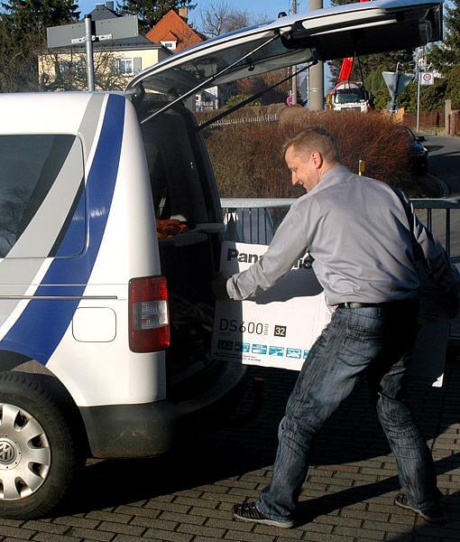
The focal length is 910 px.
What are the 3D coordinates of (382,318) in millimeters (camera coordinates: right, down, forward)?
(703, 218, 4172)

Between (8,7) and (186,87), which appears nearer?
(186,87)

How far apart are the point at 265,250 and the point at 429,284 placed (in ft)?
2.83

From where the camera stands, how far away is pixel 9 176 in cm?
442

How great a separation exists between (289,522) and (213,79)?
7.43ft

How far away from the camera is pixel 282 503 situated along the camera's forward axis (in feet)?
14.5

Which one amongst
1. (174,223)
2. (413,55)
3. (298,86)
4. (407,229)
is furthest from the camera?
(413,55)

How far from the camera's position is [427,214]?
770 cm

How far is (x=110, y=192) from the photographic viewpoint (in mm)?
4258

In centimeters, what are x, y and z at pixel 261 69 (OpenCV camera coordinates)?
(19, -121, 546)

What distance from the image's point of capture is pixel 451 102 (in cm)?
6650

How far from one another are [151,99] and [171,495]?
85.5 inches

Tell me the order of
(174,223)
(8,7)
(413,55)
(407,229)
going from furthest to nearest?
1. (413,55)
2. (8,7)
3. (174,223)
4. (407,229)

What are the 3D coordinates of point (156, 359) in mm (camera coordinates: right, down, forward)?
(-348, 421, 4301)

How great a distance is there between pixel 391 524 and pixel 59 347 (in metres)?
1.86

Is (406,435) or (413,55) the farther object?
(413,55)

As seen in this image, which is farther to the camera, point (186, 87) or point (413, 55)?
point (413, 55)

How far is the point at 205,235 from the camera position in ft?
17.1

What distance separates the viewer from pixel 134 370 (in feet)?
14.0

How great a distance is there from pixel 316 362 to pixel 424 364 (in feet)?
2.52

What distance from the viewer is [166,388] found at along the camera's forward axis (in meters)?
4.41

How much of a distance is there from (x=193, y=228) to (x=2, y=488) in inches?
73.8

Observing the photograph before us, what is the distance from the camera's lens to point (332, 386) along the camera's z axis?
4238mm
